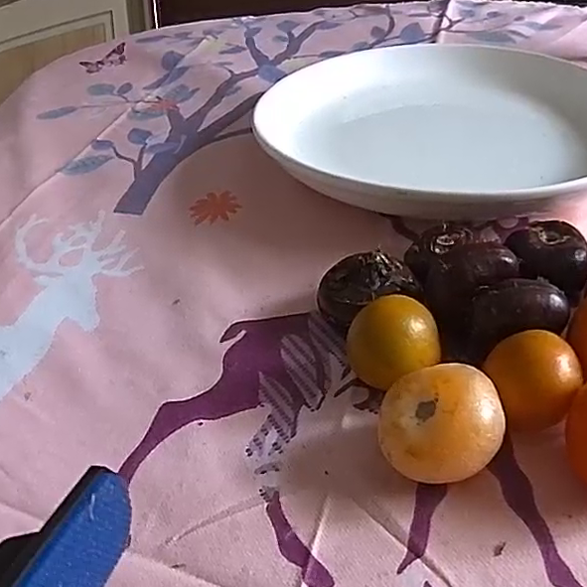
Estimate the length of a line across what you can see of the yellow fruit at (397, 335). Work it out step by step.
Actual size ≈ 3.6 cm
Edges: (349, 361), (432, 317)
Size in pixels = √((432 − 349)² + (361 − 317)²) = 94 px
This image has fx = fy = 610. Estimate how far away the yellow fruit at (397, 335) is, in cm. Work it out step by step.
Distance from the camera = focal length × actual size / size in pixels = 610 × 3.6 / 94 = 23.4 cm
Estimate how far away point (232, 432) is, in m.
0.232
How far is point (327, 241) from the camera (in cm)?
32.2
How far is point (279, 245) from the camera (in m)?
0.323
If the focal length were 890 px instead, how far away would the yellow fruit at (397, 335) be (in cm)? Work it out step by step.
Distance from the camera = focal length × actual size / size in pixels = 890 × 3.6 / 94 = 34.1 cm
